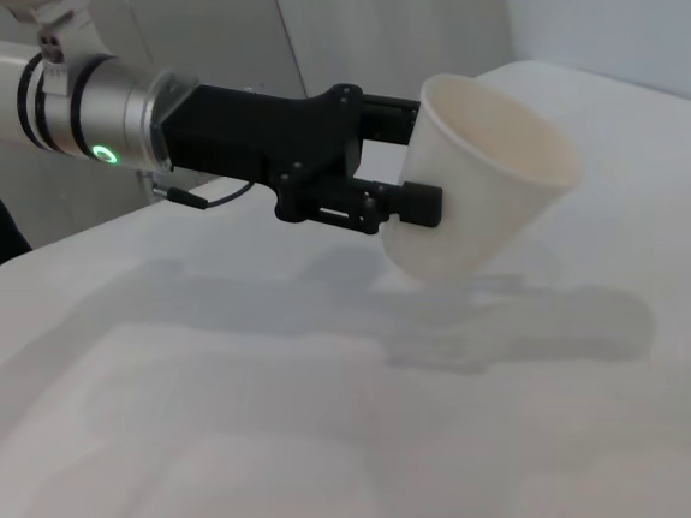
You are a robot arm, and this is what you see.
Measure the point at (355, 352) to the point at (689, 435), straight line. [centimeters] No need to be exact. About 18 cm
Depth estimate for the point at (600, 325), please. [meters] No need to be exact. About 0.41 m
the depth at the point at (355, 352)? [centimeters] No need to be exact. About 43 cm
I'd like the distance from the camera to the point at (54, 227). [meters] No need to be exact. About 2.01 m
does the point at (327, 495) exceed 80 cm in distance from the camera No
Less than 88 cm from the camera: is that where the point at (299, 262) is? Yes
